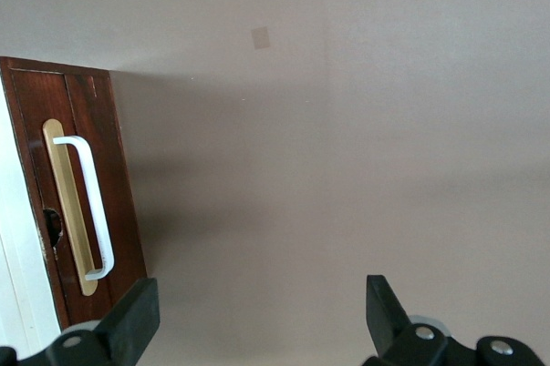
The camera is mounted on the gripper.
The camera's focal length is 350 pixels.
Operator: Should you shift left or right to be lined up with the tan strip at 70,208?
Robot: For the tan strip at 70,208, it's left.
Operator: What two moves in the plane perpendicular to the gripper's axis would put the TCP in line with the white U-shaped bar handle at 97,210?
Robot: Shift 20.2 centimetres to the left and 5.3 centimetres down.
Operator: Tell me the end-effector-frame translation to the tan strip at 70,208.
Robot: The hand-frame displacement from the fingertips to the tan strip at 70,208 is 22.8 centimetres to the left, 4.8 centimetres down and 22.6 centimetres forward.
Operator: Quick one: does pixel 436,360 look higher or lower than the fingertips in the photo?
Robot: Pixel 436,360 is lower in the photo.
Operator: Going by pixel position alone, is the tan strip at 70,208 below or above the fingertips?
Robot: The tan strip at 70,208 appears above the fingertips in the picture.
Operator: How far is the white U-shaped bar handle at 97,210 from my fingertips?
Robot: roughly 31.3 centimetres
